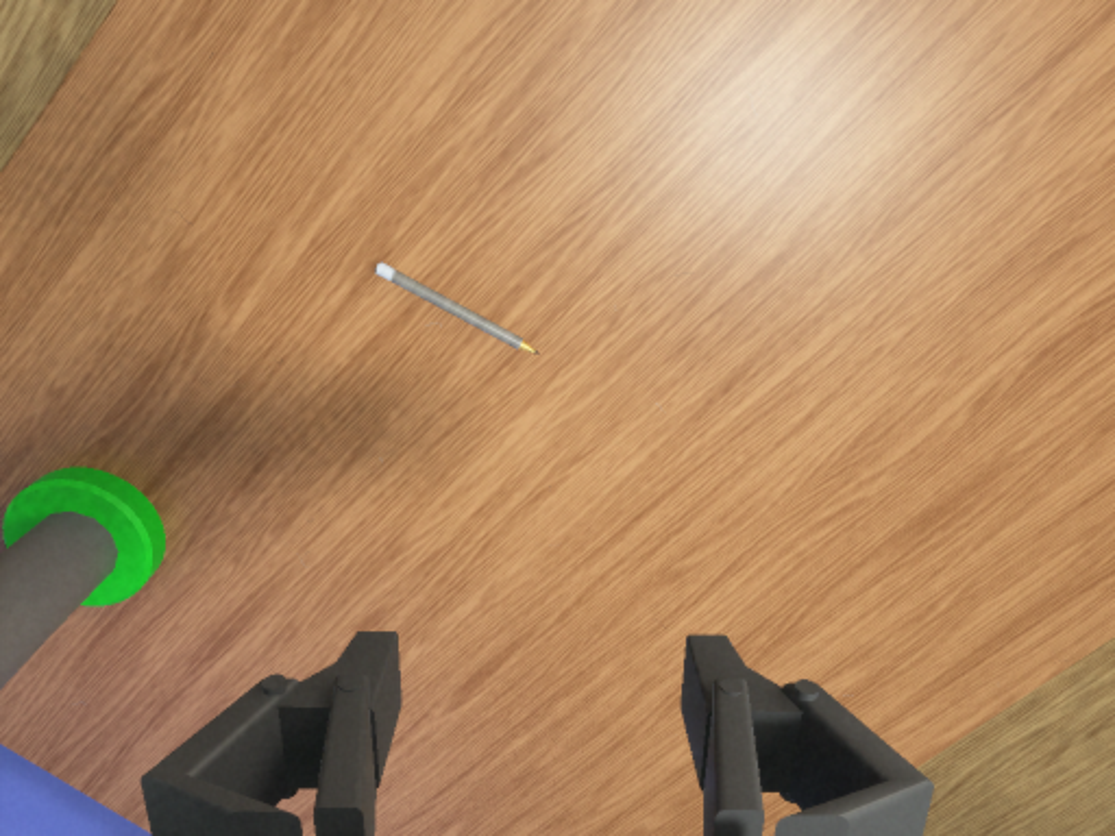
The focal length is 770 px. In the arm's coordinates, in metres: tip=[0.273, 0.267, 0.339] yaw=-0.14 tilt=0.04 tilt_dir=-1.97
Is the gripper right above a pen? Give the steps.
Pen: pixel (454, 308)
Where the gripper would land: (551, 335)
Gap right in the image ~ -0.055 m
Gap up in the image ~ 0.017 m
Image right, in the arm's axes = (cos(yaw), sin(yaw)) = (cos(-0.14), sin(-0.14)) = (0.990, -0.140)
Image up, in the arm's axes = (-sin(yaw), cos(yaw)) = (0.140, 0.990)
Move = gap right * image right + gap up * image up = -0.055 * (0.990, -0.140) + 0.017 * (0.140, 0.990) = (-0.052, 0.025) m
Goal = tip + move = (0.273, 0.267) + (-0.052, 0.025) = (0.221, 0.292) m
Distance to move = sqrt((-0.052)**2 + 0.025**2) = 0.058 m
Lined up (within 0.02 m)? 0.058 >= 0.02, so no
